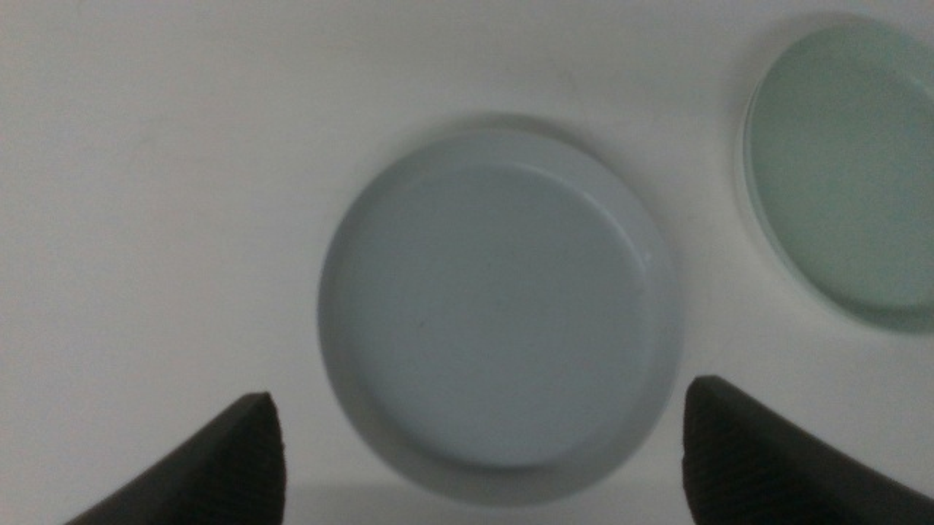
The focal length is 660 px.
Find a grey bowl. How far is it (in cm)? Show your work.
Location: (496, 305)
Edges: (403, 158), (597, 480)
Apparent size = sqrt((597 - 403)**2 + (480 - 158)**2) = 376 px
Physical size ~ 18.3 cm
Distance from the camera = focal length * physical size / apparent size = 660 * 18.3 / 376 = 32.1 cm
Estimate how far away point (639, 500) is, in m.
0.32
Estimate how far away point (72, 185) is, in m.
0.31
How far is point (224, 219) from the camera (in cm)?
31.9
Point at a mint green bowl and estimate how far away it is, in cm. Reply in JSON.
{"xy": [855, 161], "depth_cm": 38.8}
